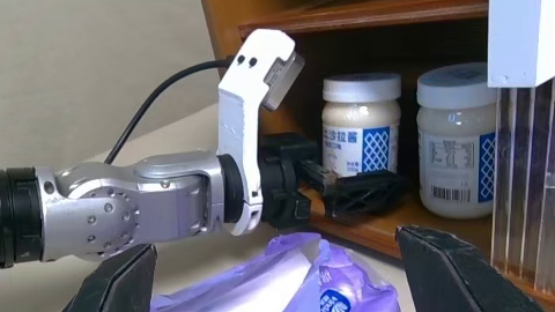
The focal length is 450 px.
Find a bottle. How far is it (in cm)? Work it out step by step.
Pixel: (457, 117)
Endpoints: (457, 65), (457, 217)
Apparent span = 217 - 65 = 152 px
Actual span ~ 10.2 cm
Distance from the camera = focal length * actual span / apparent span = 450 * 10.2 / 152 = 30.2 cm
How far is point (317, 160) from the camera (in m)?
0.311
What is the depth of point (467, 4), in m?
0.207
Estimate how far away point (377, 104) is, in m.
0.303
